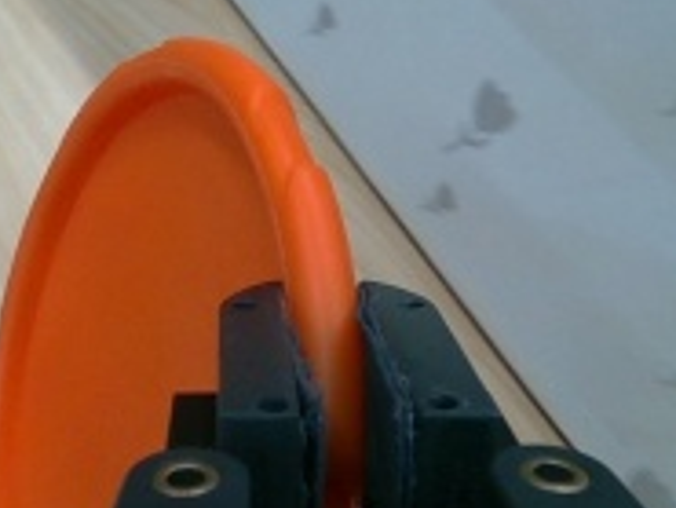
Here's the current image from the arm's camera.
- If I'm looking through this camera, how far away is the spot at 579,374? Answer in a sentence.
- The camera is 28.8cm from the spot at 579,374.
- Need to know the nearer one: the spot at 118,334 or the spot at 12,74. Tell me briefly.
- The spot at 118,334.
- Measured from the camera, is the spot at 568,290 farther than the disc seen at 144,349? Write 1 for yes and 0 for no.
- 1
- How far off is the spot at 155,400 from whoever took this picture? Answer in a sentence.
- I'd estimate 17.8cm.
- Work out how far the spot at 147,316 is from the camera's viewpoint. Answer in a sentence.
- I'd say 18.5cm.
- How far away does the spot at 180,250 sit from the point where this was shot? Tell me briefly.
- Approximately 17.8cm.
